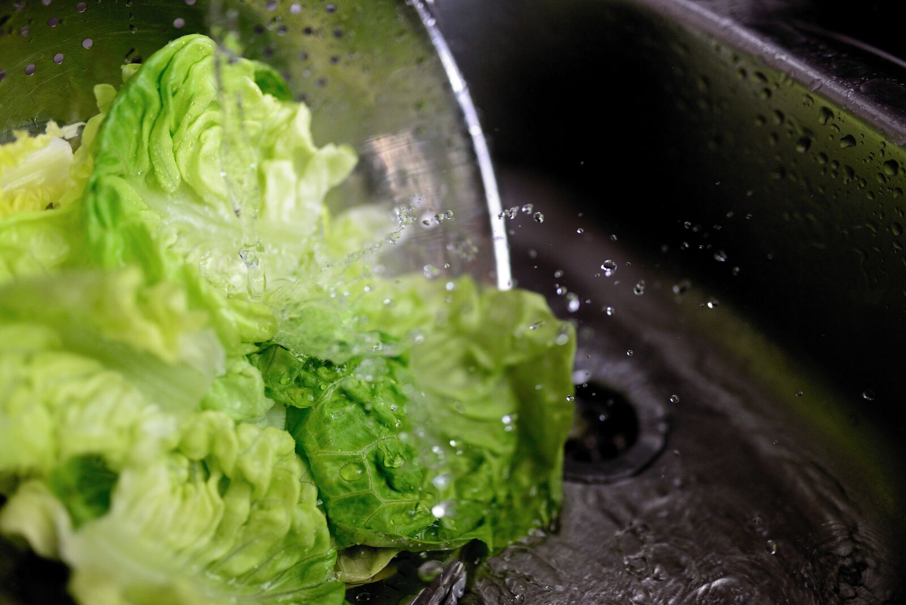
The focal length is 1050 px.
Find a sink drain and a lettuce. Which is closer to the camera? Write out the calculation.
Sink drain: pixel (612, 435), depth: about 55.9 cm
Lettuce: pixel (209, 182), depth: about 43.7 cm
Depths: 43.7 < 55.9
Closer to the camera: lettuce
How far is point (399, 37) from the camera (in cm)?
55.9
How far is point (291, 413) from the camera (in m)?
0.427
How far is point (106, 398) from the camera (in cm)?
33.6
